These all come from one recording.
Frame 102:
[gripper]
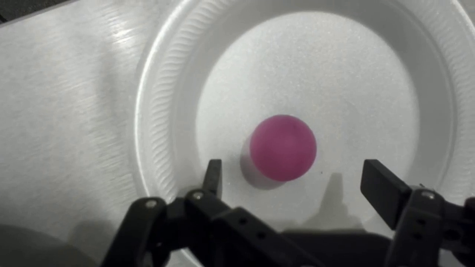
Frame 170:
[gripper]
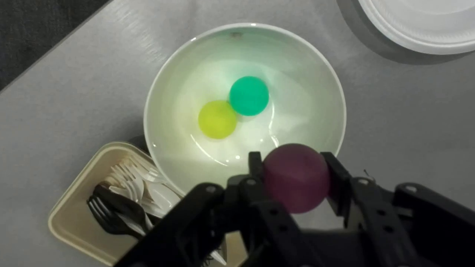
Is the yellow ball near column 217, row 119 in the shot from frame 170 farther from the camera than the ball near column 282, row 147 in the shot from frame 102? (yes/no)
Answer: yes
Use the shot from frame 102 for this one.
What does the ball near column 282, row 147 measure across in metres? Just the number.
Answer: 0.038
